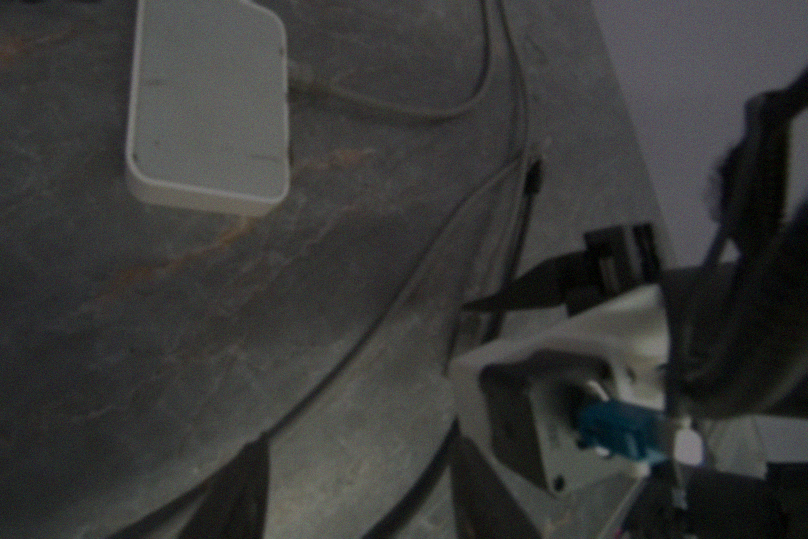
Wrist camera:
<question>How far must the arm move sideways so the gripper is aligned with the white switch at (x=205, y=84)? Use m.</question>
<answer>0.065 meters left, more or less.</answer>
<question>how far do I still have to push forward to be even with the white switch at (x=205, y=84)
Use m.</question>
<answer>0.125 meters or so.</answer>
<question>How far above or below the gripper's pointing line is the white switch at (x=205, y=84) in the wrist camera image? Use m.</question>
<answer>Move 0.076 meters up.</answer>
